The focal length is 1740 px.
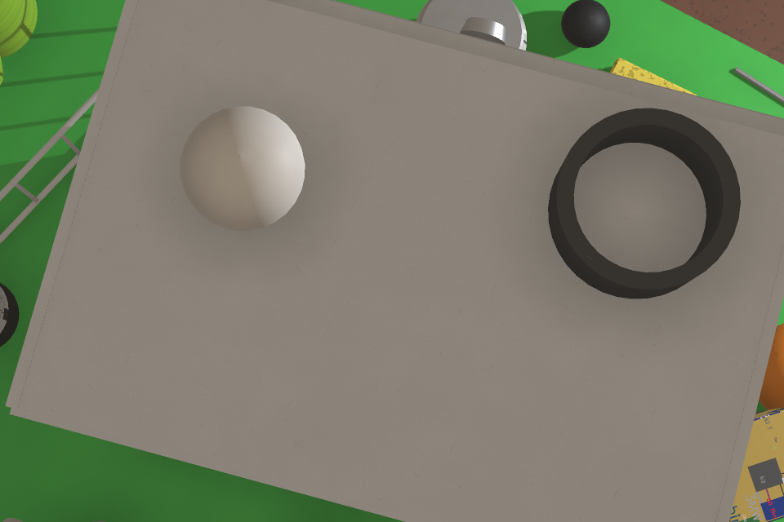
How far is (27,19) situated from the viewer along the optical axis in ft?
4.602

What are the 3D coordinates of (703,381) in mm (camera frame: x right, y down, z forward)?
(165, 64, 919)

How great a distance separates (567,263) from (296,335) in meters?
0.149

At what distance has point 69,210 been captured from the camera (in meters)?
0.929

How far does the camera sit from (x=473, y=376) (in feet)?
3.016

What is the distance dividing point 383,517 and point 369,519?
0.011m

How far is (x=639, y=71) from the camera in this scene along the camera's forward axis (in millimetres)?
1399

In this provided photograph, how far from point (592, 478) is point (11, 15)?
2.220ft

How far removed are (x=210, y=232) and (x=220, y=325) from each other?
5.0 cm

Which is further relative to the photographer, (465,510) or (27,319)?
(27,319)

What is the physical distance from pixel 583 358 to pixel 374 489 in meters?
0.130

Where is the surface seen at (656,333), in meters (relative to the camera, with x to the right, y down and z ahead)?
(0.140, 0.039, 0.922)

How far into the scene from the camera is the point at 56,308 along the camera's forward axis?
92.3 centimetres

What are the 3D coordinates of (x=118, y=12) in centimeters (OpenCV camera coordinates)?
(-22.6, -20.5, 143.4)

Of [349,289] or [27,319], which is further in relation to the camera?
[27,319]

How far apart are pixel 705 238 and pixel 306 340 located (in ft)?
0.711

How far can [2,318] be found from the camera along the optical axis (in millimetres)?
1346

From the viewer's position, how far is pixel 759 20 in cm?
228.1

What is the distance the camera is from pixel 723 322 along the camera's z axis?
92.3cm

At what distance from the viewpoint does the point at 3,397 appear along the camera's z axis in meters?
1.395
